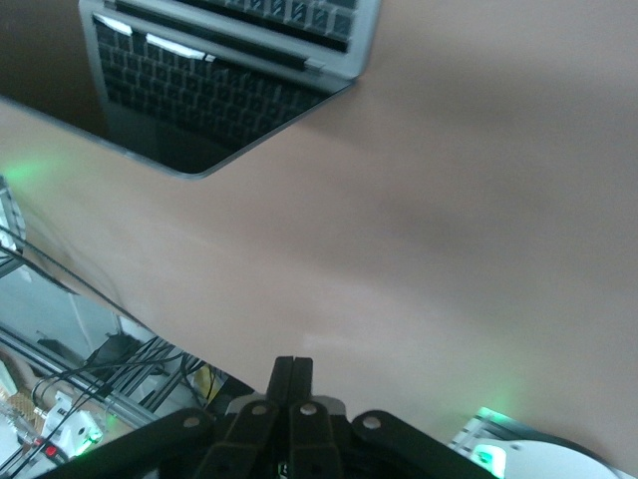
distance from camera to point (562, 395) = 41 centimeters
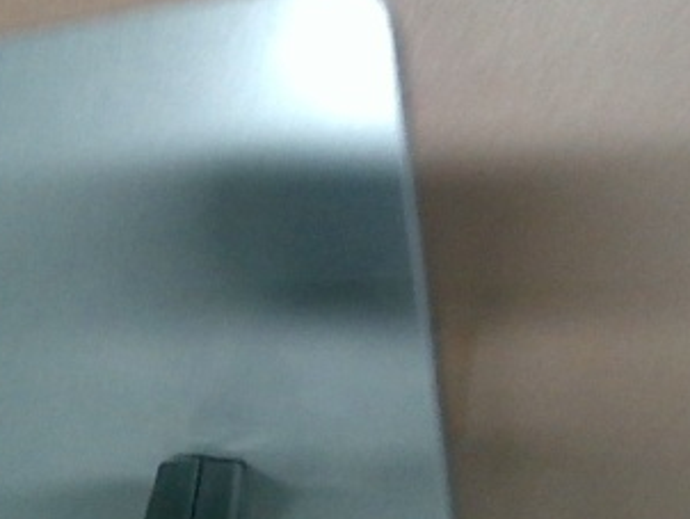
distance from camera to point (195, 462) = 16 centimeters
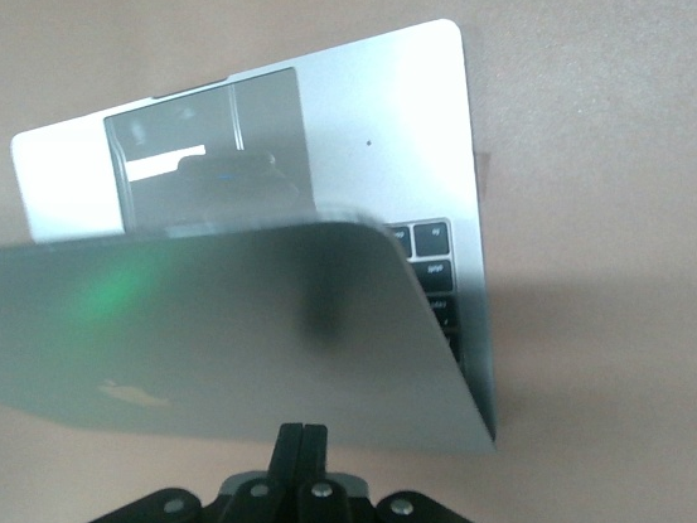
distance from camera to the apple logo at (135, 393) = 24 centimeters
